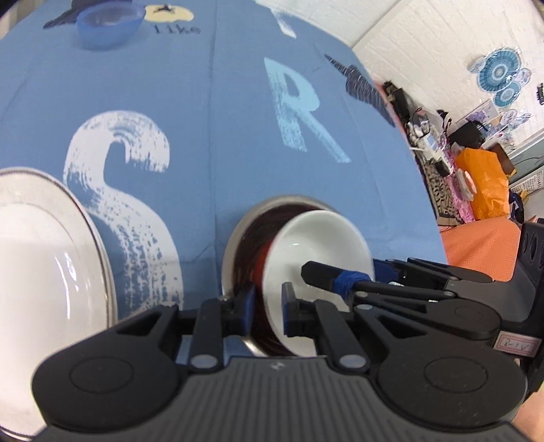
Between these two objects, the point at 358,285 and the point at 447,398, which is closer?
the point at 447,398

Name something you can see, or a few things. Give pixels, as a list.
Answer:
- larger steel bowl (237, 231)

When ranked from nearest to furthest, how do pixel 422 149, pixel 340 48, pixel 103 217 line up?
pixel 103 217, pixel 340 48, pixel 422 149

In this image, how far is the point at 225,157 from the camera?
0.249 metres

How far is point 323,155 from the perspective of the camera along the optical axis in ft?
1.089

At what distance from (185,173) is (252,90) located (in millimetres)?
174

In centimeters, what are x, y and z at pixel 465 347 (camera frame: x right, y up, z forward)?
(5.5, -3.6, 5.4)

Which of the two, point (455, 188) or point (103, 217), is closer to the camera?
point (103, 217)

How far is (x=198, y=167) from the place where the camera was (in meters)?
0.228

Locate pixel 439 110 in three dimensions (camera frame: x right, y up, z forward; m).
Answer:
(0.815, 0.594, 1.016)

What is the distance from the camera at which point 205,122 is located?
0.826ft

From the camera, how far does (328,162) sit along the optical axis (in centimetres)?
33.2

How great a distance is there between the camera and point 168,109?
23.3 cm

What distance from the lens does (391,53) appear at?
72.0 centimetres

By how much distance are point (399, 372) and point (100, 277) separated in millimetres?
182

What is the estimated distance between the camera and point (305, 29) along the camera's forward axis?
1.811ft

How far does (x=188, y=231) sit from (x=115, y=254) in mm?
65
